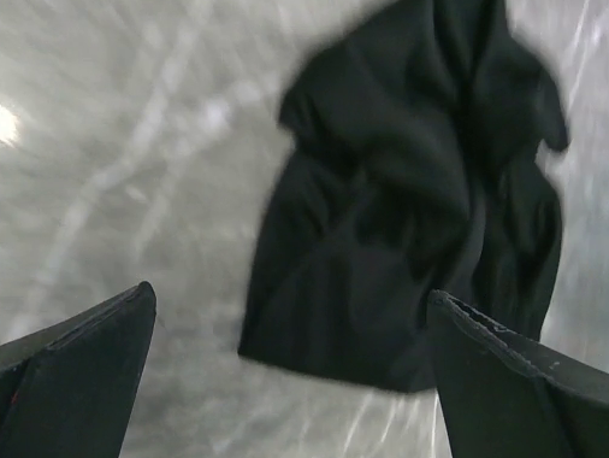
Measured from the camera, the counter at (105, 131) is 20.8 cm away.
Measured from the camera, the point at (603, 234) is 45.3 cm away.
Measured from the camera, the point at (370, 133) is 24.0 cm away.
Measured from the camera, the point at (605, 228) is 45.4 cm away.
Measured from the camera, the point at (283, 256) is 24.8 cm away.
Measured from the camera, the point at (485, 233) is 26.7 cm away.
